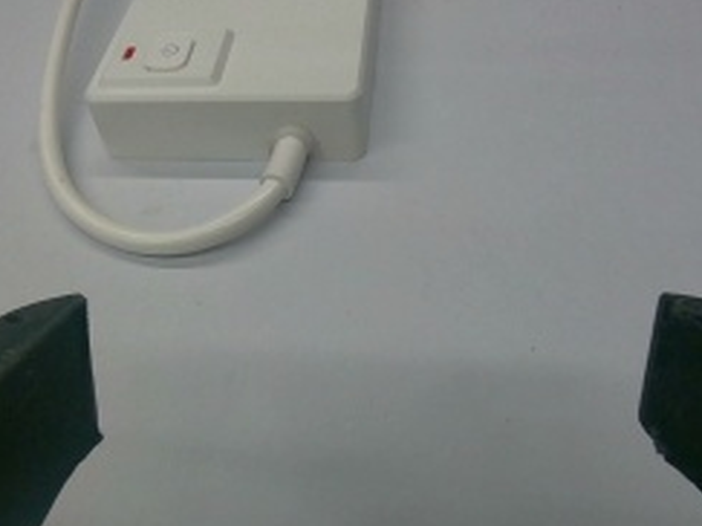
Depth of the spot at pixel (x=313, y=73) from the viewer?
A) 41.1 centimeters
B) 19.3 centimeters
B

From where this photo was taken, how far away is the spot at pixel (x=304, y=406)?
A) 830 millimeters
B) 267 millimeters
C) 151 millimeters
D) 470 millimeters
C

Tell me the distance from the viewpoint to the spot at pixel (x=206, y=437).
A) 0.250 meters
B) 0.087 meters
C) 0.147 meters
C

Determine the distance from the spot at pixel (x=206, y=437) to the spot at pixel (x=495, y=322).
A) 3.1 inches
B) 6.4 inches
A

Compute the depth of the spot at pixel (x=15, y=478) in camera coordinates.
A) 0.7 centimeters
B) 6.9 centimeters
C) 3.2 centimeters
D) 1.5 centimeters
B

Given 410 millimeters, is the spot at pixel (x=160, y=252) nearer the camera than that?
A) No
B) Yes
B

